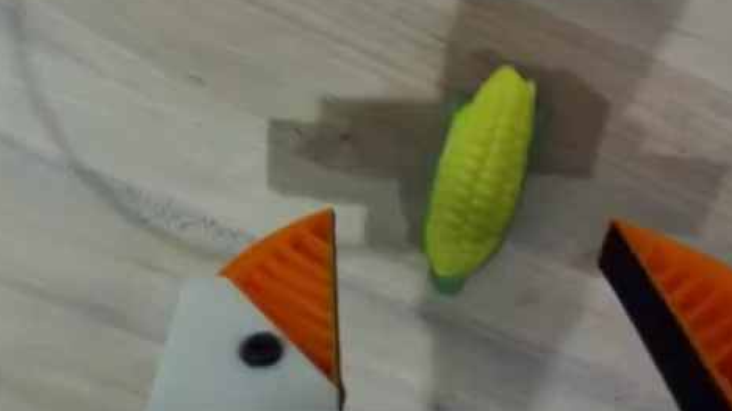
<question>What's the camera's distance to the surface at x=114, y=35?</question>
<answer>23.4 cm</answer>
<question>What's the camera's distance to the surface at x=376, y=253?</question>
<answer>27.1 cm</answer>
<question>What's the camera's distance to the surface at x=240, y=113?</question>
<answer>24.4 cm</answer>
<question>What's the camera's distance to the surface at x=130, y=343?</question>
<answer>31.4 cm</answer>
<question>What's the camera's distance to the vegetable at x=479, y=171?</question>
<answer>21.4 cm</answer>
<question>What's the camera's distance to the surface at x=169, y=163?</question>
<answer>25.9 cm</answer>
